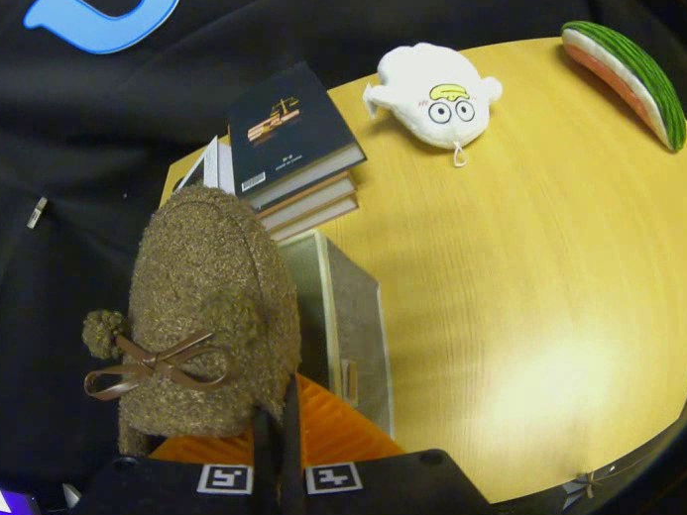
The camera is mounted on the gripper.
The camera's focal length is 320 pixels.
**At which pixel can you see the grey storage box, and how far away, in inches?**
(355, 316), 10.6 in

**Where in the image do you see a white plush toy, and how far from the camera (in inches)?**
(434, 103), 14.3 in

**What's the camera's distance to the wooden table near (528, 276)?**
12.8 in

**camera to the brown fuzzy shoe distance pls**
4.5 in

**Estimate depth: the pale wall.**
I can't tell, because I don't see any pale wall.

